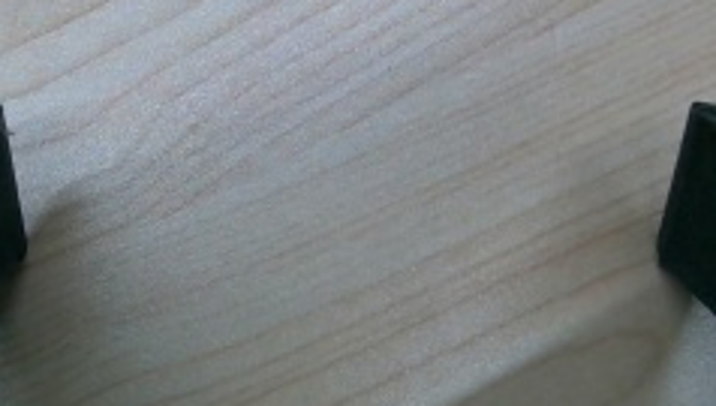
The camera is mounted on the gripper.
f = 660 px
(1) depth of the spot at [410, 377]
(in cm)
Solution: 9.4 centimetres or so.
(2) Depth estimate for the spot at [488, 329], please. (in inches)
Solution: The camera is 3.8 inches from the spot at [488, 329].
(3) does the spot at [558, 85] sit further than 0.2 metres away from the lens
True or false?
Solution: false
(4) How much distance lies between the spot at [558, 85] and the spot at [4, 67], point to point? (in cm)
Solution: About 9.1 centimetres, straight-line.
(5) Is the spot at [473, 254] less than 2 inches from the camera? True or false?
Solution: false
